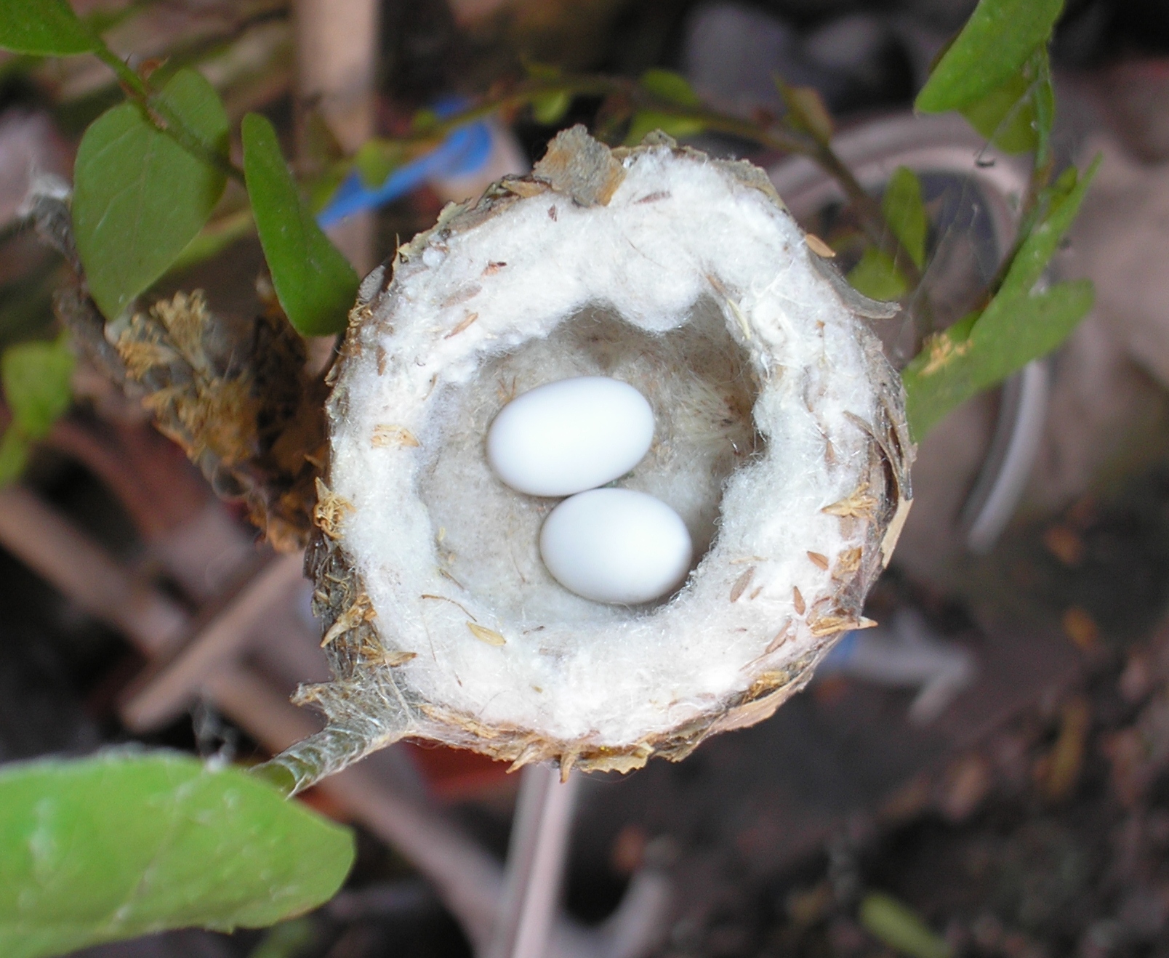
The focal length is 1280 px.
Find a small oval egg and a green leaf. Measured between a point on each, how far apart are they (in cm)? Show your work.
Small oval egg: pixel (569, 436), depth ≈ 10.3 cm
Green leaf: pixel (1005, 318), depth ≈ 8.9 cm
Offset across the image ≈ 3.1 cm
Depth offset = 10.3 - 8.9 = 1.4 cm
Straight-line distance = sqrt(offset across the image^2 + depth offset^2) = sqrt(3.1^2 + 1.4^2) = 3.4 cm
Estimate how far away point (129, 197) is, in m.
0.084
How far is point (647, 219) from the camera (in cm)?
8.8
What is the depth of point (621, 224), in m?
0.088
